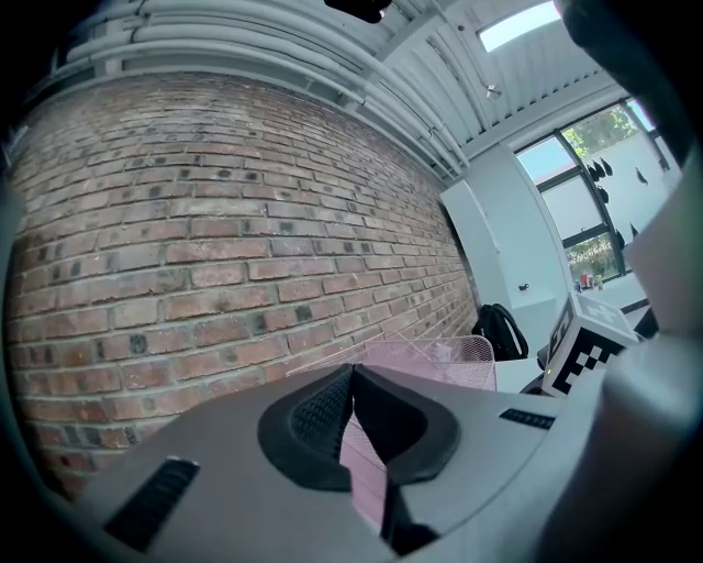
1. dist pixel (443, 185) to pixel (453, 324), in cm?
Best guess: 215.8 cm.
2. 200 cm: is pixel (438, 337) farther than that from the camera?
No.
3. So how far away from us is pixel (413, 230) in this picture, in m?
0.880 m.
